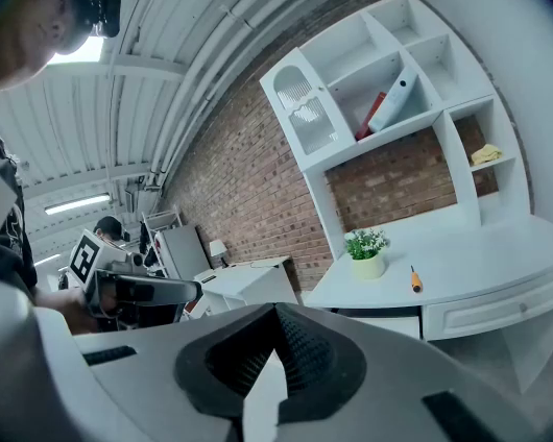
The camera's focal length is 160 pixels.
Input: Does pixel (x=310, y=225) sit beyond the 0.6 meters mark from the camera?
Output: yep
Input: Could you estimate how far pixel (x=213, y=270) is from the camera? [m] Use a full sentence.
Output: The scene depth at pixel (x=213, y=270) is 1.93 meters.
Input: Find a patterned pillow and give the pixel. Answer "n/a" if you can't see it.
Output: n/a
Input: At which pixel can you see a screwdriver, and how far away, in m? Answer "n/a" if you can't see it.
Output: (x=415, y=276), 0.37 meters
